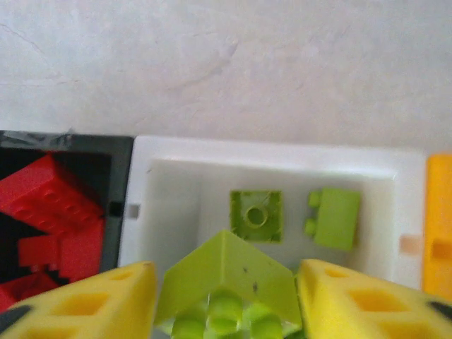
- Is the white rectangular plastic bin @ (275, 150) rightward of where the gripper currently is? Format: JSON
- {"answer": true}
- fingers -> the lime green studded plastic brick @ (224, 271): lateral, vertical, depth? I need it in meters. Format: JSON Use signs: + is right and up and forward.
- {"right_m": -0.001, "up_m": 0.015, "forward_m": -0.013}
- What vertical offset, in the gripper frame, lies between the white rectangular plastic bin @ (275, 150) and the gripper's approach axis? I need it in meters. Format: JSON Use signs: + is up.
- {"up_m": 0.029}
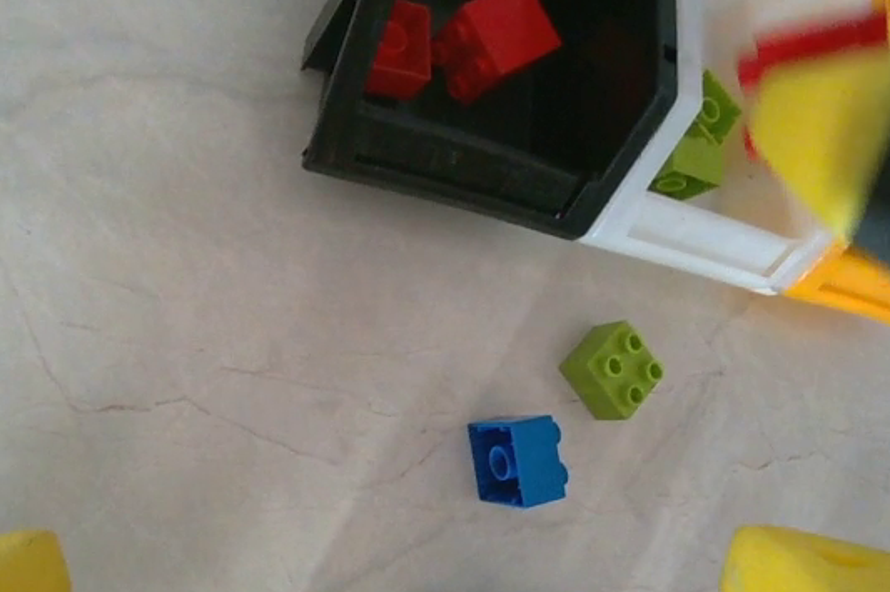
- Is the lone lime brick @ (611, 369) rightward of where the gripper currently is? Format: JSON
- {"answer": true}
